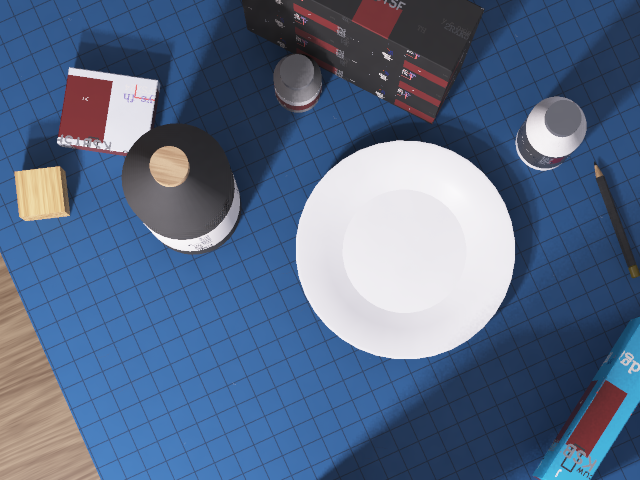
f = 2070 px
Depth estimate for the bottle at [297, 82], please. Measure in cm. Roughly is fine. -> 180
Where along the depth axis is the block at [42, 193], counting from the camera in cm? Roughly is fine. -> 186
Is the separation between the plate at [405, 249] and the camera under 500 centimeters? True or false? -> True.
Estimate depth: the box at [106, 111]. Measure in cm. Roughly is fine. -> 188
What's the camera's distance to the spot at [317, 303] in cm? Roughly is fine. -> 187
